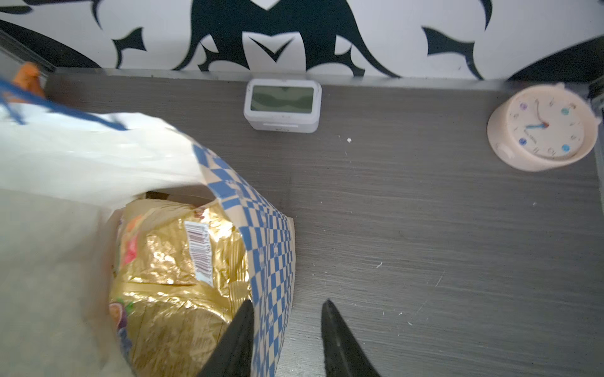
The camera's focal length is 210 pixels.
[request] With x increasing rightward, is the step dx from the round cream clock at (542, 127) to the image centre positive?
A: no B: yes
[reply] A
[request] Suppose the large gold packet at (181, 283) and the round cream clock at (542, 127) traded spots. Would the large gold packet at (181, 283) then be nearer the camera than the round cream clock at (542, 127)?
A: no B: yes
[reply] A
[request] Suppose an object were set at the exact midpoint of the large gold packet at (181, 283) and the white digital clock at (282, 106). Would it show up right of the large gold packet at (181, 283) in the image?
A: yes B: no
[reply] A
[request] Using column numbers that increase to the right, is the column of the large gold packet at (181, 283) the bigger number compared with the white digital clock at (282, 106)?
A: yes B: no
[reply] B
[request] Suppose a cable pulls the white digital clock at (282, 106) and the large gold packet at (181, 283) toward the lens at the same speed. Does the large gold packet at (181, 283) arrive first?
A: no B: yes
[reply] B
[request] If this photo were flipped upside down, would the white digital clock at (282, 106) appear below the large gold packet at (181, 283)?
A: no B: yes
[reply] B
